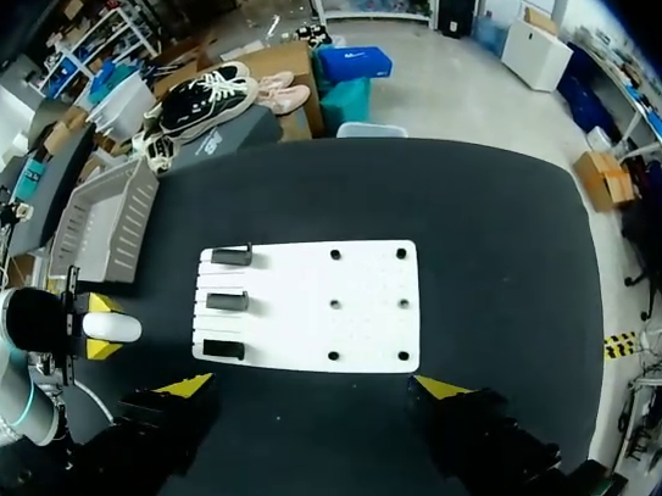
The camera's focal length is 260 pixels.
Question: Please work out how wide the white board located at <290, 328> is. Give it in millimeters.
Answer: 157 millimeters

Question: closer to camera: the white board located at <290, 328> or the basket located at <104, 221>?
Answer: The white board

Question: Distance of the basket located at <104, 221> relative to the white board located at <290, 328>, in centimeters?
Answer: 55.1 centimeters

